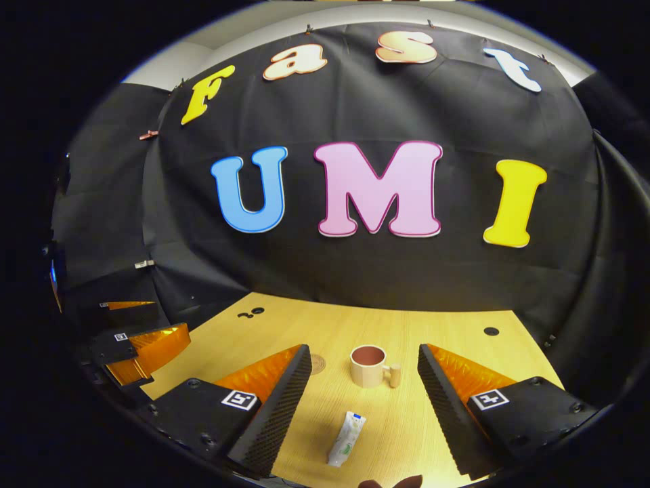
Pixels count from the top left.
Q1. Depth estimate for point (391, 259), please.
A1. 66.2 cm

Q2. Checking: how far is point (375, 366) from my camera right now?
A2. 35.5 cm

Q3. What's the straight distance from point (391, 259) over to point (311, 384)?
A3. 47.7 cm

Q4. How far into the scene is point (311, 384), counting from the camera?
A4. 41.7 cm

